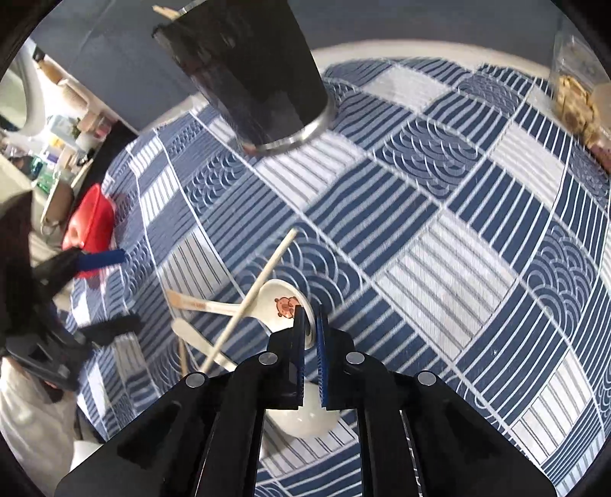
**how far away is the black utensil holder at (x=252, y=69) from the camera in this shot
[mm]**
Roughly 126 mm.

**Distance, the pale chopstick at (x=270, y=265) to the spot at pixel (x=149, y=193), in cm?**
Roughly 25.0 cm in a straight line.

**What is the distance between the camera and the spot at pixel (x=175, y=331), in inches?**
Maybe 7.1 in.

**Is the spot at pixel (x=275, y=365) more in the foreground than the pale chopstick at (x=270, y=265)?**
yep

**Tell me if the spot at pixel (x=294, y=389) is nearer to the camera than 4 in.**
yep

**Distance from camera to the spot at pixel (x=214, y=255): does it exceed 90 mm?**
yep

